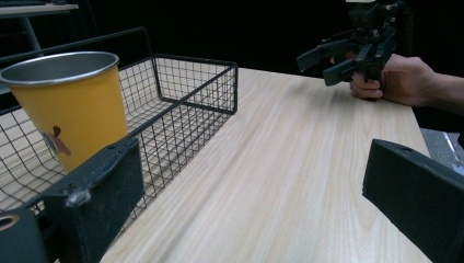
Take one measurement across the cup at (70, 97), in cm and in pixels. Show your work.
True size ≈ 7.5 cm
Opposite edges: (33, 122), (118, 68)
Size in the image = √((118 - 33)² + (122 - 68)²) = 101 px
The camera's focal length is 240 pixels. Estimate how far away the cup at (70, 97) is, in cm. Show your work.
Depth = focal length × true size / size in the image = 240 × 7.5 / 101 = 17.8 cm
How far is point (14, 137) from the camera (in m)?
0.32
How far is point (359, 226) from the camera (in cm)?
19.6
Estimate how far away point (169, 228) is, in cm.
19.7
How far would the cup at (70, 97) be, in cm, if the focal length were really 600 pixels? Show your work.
Depth = focal length × true size / size in the image = 600 × 7.5 / 101 = 44.6 cm
